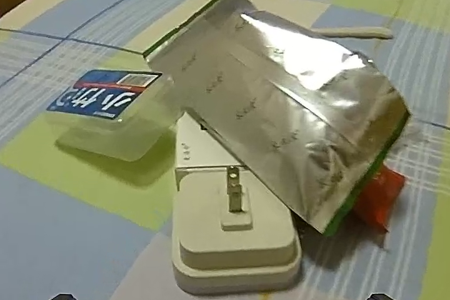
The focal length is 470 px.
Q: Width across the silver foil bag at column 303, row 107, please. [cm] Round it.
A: 8 centimeters
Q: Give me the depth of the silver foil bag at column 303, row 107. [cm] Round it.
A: 23 centimeters
